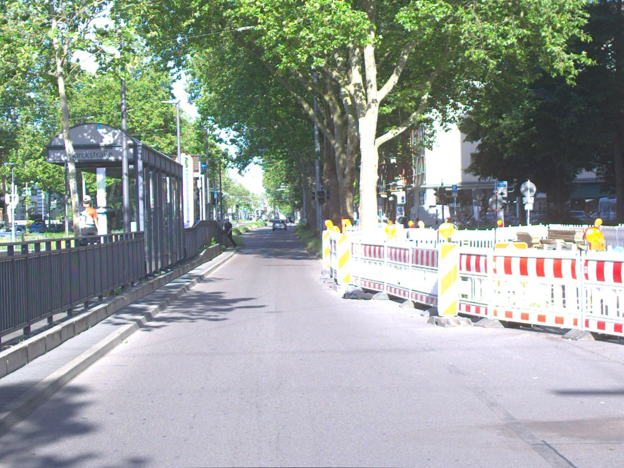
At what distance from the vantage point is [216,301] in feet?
78.4

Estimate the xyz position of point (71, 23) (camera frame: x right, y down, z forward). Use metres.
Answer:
(-3.67, -3.20, 20.35)

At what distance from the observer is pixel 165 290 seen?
25627 millimetres

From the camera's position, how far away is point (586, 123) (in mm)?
58991

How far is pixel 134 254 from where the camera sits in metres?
22.2

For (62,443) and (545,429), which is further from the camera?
(545,429)

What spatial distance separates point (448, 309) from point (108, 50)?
771cm

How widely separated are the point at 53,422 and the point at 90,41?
1200 cm

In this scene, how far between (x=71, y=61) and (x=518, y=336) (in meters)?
8.50

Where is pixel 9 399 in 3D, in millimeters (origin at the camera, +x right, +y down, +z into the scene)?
(-2356, 1280, 10370)

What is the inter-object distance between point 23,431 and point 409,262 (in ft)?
49.8

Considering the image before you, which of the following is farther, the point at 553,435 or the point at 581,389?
the point at 581,389

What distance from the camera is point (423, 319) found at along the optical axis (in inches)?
787

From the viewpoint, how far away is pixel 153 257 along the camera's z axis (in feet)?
82.5

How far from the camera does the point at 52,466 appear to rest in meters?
8.20

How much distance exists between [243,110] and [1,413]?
229 feet

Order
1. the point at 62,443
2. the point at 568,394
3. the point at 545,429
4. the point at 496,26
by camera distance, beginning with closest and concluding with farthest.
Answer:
1. the point at 62,443
2. the point at 545,429
3. the point at 568,394
4. the point at 496,26

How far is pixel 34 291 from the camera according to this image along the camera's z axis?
13.5 m

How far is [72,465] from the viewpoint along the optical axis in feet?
27.1

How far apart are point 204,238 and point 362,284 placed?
12736 millimetres

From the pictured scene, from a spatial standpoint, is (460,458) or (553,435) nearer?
(460,458)

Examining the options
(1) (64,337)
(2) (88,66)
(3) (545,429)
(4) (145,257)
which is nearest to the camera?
(3) (545,429)

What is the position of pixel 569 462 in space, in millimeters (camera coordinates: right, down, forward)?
(1616, 1421, 8405)
